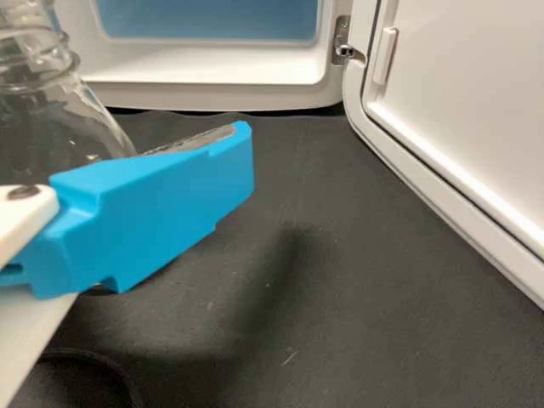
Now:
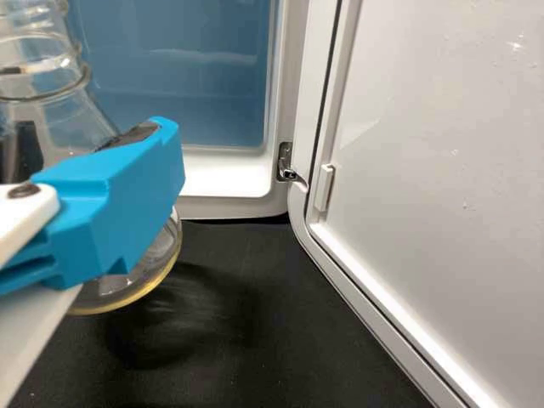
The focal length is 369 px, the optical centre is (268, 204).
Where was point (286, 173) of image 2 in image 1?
[342, 50]
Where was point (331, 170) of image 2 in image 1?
[394, 32]
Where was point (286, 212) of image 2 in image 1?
[340, 101]
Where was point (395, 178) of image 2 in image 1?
[471, 19]
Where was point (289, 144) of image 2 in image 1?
[347, 17]
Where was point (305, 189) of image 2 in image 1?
[363, 64]
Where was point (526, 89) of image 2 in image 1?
out of view
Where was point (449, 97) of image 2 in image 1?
out of view
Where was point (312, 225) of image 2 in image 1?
[369, 104]
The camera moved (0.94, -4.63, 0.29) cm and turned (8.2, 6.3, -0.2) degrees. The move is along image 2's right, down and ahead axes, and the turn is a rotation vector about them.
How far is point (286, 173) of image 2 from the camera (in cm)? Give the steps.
Match in image 1: (342, 50)
Lens distortion: small
With the camera's turn undone = (342, 50) rotated by (-8.2, -6.3, 0.2) degrees = (298, 111)
Disparity in y = 111 - 173 = -62 px
Pixels from centre = 111 - 204 = -93 px
Depth = (focal length × move down - pixels from centre × move ahead) / disparity = (369 × (-4.63) - (-93) × 0.29) / (-62) = (-1708.47 - (-26.97)) / (-62) = -1681.5 / (-62) = 27.1 cm
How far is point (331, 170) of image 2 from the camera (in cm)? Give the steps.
Match in image 1: (394, 32)
Lens distortion: small
With the camera's turn undone = (394, 32) rotated by (-8.2, -6.3, 0.2) degrees = (345, 97)
Disparity in y = 97 - 170 = -73 px
Pixels from centre = 97 - 204 = -107 px
Depth = (focal length × move down - pixels from centre × move ahead) / disparity = (369 × (-4.63) - (-107) × 0.29) / (-73) = (-1708.47 - (-31.03)) / (-73) = -1677.44 / (-73) = 23.0 cm
